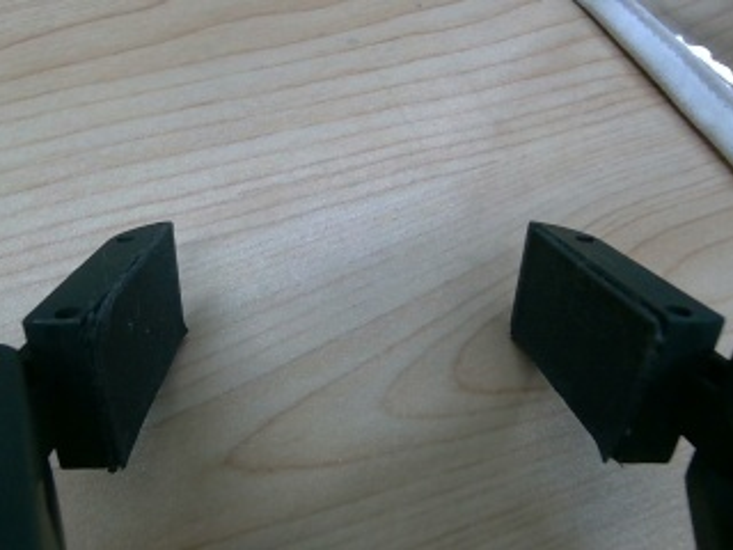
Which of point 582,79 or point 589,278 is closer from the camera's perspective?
point 589,278

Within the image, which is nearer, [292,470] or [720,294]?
[292,470]

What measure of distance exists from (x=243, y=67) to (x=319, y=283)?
0.220 ft

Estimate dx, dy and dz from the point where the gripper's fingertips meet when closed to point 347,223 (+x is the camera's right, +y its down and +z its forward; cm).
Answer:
(0.1, -0.7, 0.7)

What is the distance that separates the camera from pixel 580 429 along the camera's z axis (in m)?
0.10

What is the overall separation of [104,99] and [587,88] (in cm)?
12.9

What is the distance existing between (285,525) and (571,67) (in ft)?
0.45

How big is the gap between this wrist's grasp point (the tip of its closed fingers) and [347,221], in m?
0.01

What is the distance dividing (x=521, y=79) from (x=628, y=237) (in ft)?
0.17

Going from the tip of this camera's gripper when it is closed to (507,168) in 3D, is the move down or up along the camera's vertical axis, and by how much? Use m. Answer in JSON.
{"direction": "up", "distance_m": 0.022}

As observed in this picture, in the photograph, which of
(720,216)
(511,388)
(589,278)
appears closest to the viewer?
(589,278)

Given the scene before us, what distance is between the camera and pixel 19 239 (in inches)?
4.11

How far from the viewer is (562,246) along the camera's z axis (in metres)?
0.09

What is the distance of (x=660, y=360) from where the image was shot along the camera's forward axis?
6.9 centimetres

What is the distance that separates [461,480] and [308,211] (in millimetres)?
65

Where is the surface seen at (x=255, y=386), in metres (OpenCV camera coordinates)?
(-0.022, 0.022, 0.097)

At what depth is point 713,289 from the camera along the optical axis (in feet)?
0.38

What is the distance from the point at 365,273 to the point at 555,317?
0.04 meters

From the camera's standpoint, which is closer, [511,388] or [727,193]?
[511,388]

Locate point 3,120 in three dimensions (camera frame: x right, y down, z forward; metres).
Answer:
(-0.092, -0.039, 0.117)

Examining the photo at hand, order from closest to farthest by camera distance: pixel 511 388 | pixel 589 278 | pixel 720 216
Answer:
pixel 589 278 → pixel 511 388 → pixel 720 216

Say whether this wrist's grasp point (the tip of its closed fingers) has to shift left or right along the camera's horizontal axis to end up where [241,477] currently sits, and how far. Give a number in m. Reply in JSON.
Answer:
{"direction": "left", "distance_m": 0.018}

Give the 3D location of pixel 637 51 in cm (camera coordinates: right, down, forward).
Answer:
(7.4, -6.1, 14.3)

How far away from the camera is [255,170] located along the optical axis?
0.388 feet

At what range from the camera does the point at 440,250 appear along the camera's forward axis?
0.375ft

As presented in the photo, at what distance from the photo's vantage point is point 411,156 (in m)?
0.12

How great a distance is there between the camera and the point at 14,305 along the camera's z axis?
9.8 centimetres
